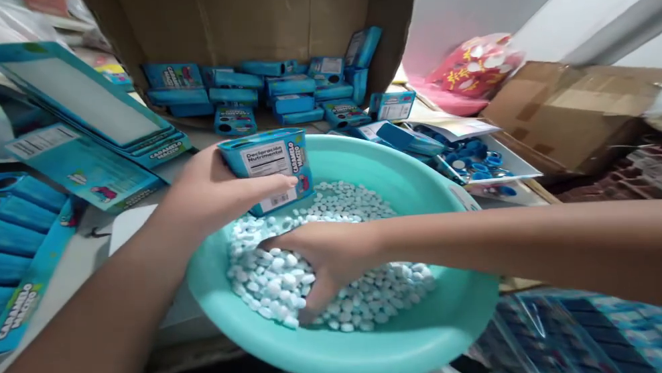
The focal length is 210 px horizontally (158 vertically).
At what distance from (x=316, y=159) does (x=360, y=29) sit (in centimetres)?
44.0

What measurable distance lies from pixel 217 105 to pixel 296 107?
172 millimetres

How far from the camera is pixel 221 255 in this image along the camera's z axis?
211 mm

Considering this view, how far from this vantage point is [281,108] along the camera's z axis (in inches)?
16.06

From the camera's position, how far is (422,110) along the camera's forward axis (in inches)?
24.84

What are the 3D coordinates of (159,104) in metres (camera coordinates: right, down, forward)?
(-0.312, -0.198, 0.319)

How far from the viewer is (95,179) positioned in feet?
0.792

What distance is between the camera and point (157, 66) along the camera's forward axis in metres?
0.328

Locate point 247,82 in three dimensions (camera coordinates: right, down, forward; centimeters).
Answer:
(-16.9, -27.9, 38.2)

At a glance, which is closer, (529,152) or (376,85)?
(376,85)

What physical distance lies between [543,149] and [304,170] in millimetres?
1287

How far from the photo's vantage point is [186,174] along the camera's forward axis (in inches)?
5.87

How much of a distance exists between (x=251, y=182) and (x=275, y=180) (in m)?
0.022

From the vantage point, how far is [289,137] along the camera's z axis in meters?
0.183

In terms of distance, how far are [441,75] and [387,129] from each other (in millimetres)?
1088

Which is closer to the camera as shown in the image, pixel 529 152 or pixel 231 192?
pixel 231 192

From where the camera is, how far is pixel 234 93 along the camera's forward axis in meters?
0.388

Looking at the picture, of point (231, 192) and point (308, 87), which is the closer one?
point (231, 192)

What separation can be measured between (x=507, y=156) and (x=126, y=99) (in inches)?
28.84

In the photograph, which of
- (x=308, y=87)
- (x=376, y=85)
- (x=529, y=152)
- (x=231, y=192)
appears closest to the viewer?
(x=231, y=192)

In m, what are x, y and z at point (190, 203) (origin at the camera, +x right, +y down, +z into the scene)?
(-0.097, 0.016, 0.131)

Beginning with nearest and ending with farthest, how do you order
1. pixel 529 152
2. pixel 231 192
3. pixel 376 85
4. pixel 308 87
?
pixel 231 192, pixel 308 87, pixel 376 85, pixel 529 152

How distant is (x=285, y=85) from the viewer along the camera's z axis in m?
0.393
